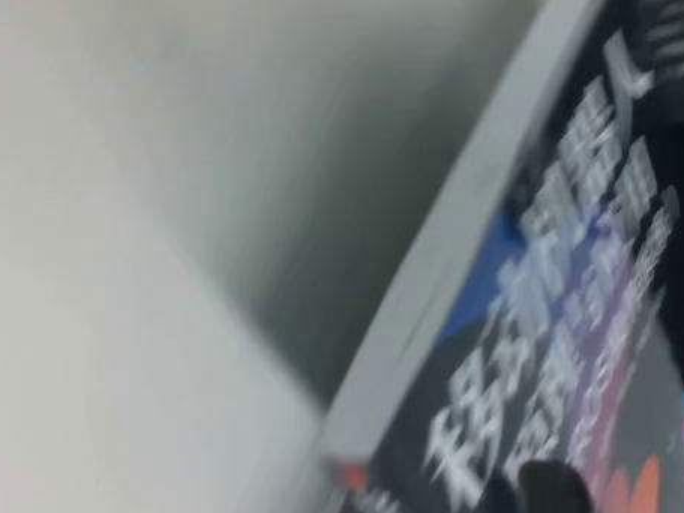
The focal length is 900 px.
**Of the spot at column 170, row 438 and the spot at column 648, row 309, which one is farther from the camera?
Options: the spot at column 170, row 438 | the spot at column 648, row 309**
the spot at column 648, row 309

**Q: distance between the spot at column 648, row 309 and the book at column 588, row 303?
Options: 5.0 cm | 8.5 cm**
5.0 cm

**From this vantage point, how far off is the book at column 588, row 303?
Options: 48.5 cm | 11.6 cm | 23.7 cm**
23.7 cm

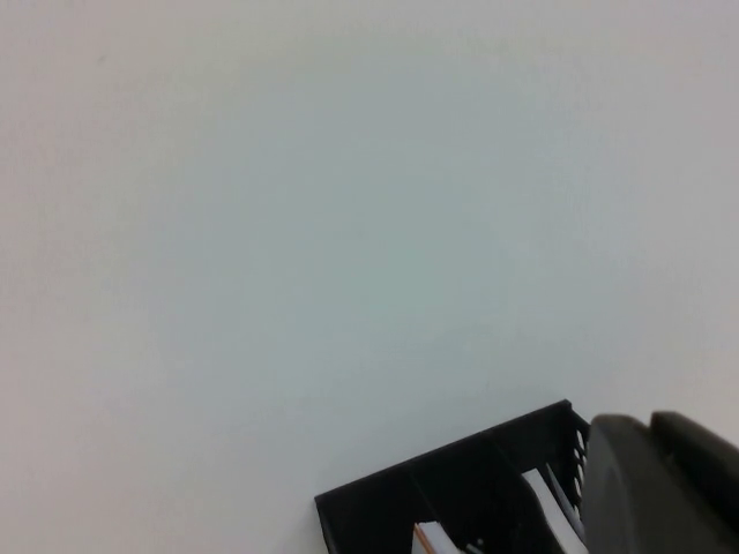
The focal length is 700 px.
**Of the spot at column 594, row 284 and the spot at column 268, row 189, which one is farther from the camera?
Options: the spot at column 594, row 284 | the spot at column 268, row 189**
the spot at column 594, row 284

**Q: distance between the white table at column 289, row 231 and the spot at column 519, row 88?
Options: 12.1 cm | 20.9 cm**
20.9 cm

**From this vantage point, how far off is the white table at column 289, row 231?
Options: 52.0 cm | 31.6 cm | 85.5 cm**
52.0 cm

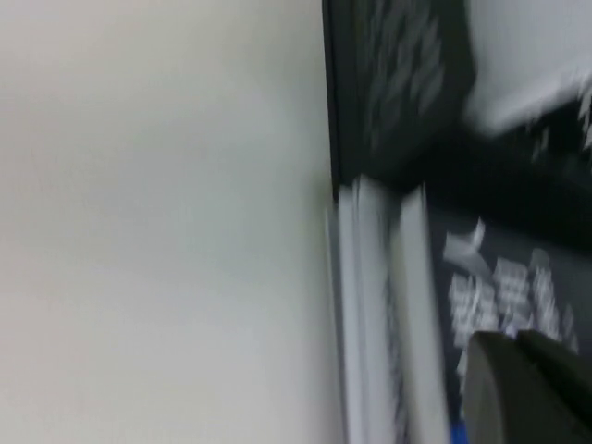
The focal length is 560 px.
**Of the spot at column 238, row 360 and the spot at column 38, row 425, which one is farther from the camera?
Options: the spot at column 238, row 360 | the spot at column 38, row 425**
the spot at column 238, row 360

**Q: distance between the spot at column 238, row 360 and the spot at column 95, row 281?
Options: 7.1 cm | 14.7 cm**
7.1 cm

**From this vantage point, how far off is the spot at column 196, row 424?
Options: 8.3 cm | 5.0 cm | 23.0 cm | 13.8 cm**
23.0 cm

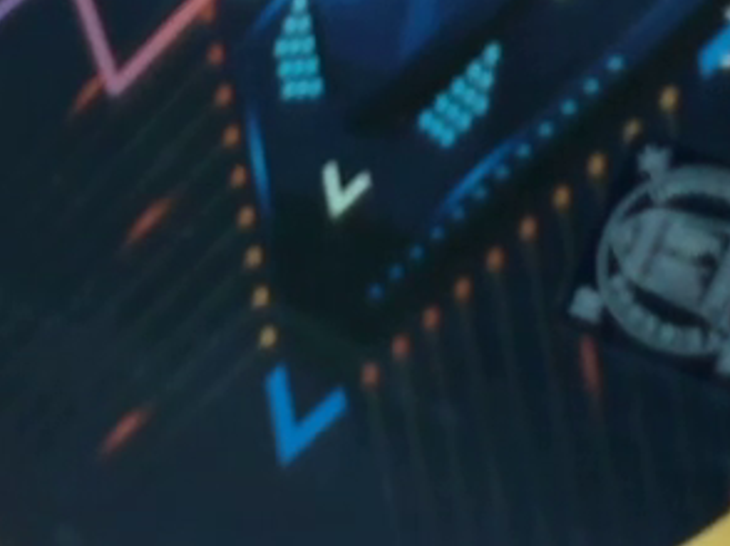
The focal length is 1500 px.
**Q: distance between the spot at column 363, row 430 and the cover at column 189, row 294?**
1.7 cm.

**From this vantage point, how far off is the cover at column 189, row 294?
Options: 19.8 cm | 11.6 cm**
11.6 cm

